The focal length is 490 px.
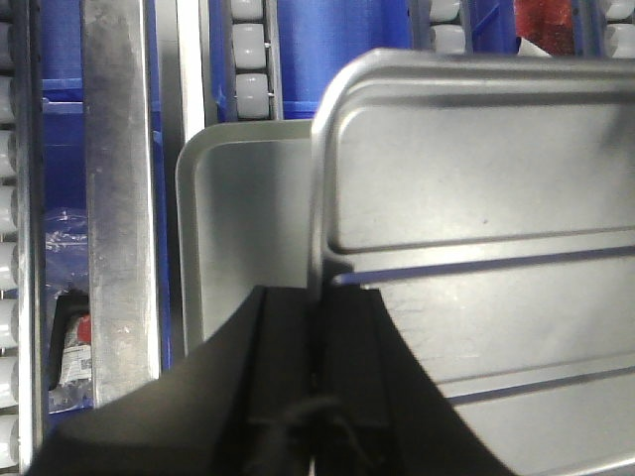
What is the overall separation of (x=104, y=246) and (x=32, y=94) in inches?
5.15

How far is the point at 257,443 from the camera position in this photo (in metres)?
0.072

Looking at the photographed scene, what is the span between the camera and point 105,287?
0.943 ft

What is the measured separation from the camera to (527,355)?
6.29 inches

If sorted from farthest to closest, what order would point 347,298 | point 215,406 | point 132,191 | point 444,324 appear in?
point 132,191
point 444,324
point 347,298
point 215,406

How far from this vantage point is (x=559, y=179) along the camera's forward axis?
6.01 inches

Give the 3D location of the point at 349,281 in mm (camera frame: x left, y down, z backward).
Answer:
(-11, 17, -127)

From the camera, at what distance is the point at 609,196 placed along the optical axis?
0.159 m

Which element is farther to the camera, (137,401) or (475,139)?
(475,139)

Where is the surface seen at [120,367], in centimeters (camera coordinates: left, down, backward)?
(10.7, 8.7, -28.4)

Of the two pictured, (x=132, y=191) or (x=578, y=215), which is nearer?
(x=578, y=215)

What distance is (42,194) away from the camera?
33.4 cm

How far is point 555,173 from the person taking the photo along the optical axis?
0.499 feet

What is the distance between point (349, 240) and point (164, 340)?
205 millimetres

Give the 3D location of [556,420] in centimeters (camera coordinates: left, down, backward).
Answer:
(-8.6, 7.1, -17.0)

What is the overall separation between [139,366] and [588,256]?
23.9 cm

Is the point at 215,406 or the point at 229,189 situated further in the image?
the point at 229,189

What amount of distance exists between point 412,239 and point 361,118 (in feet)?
0.121

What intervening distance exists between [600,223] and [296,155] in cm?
22.6

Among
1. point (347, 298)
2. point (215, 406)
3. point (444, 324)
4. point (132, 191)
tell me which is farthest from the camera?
point (132, 191)

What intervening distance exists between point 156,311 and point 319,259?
20.4 cm

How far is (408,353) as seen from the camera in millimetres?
88

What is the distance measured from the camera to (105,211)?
293 millimetres
